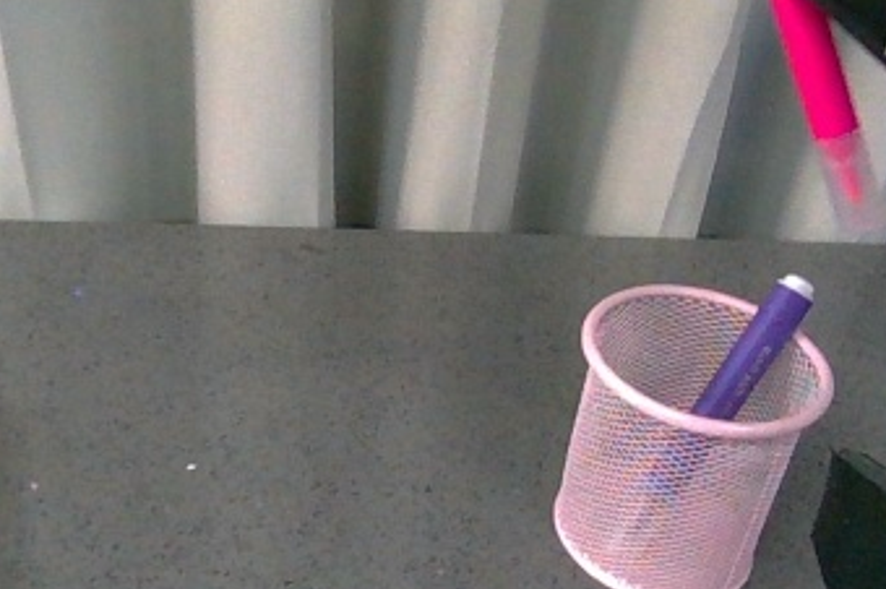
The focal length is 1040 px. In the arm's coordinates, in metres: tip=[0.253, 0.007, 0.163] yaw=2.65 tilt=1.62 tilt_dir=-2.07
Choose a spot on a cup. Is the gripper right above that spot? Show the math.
Cup: at (668, 491)
Where the gripper would land: below the picture
Offset right in the picture ≈ 0.134 m
Offset up in the picture ≈ 0.217 m
Picture right, in the arm's axes = (cos(yaw), sin(yaw)) = (cos(2.65), sin(2.65)) = (-0.882, 0.472)
Picture up, in the arm's axes = (-sin(yaw), cos(yaw)) = (-0.472, -0.882)
Move = offset right * picture right + offset up * picture up = 0.134 * (-0.882, 0.472) + 0.217 * (-0.472, -0.882) = (-0.221, -0.128) m
New position = tip + move = (0.253, 0.007) + (-0.221, -0.128) = (0.032, -0.121) m
Length of the move = sqrt((-0.221)^2 + (-0.128)^2) = 0.255 m
Lined up (within 0.02 m)? 0.255 >= 0.02, so no
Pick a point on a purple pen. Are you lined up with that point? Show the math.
Purple pen: at (777, 316)
Where the gripper would land: below the picture
Offset right in the picture ≈ 0.176 m
Offset up in the picture ≈ 0.253 m
Picture right, in the arm's axes = (cos(yaw), sin(yaw)) = (cos(2.65), sin(2.65)) = (-0.882, 0.472)
Picture up, in the arm's axes = (-sin(yaw), cos(yaw)) = (-0.472, -0.882)
Move = offset right * picture right + offset up * picture up = 0.176 * (-0.882, 0.472) + 0.253 * (-0.472, -0.882) = (-0.275, -0.140) m
New position = tip + move = (0.253, 0.007) + (-0.275, -0.140) = (-0.022, -0.133) m
Length of the move = sqrt((-0.275)^2 + (-0.140)^2) = 0.309 m
Lined up (within 0.02 m)? 0.309 >= 0.02, so no
